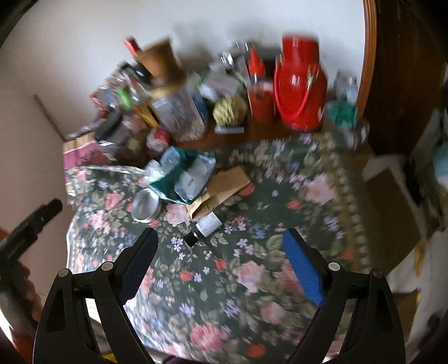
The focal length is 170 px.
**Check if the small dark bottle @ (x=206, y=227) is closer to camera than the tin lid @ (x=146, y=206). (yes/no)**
Yes.

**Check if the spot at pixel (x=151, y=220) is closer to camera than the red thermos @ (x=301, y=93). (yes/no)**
No.

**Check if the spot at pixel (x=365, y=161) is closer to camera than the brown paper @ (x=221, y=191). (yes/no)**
No.

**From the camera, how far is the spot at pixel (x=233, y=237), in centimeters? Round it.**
26 cm or so.

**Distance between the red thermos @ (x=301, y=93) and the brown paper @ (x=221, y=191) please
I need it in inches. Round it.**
The distance is about 9 in.

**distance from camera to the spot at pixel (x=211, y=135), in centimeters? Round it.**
I'd say 39 cm.

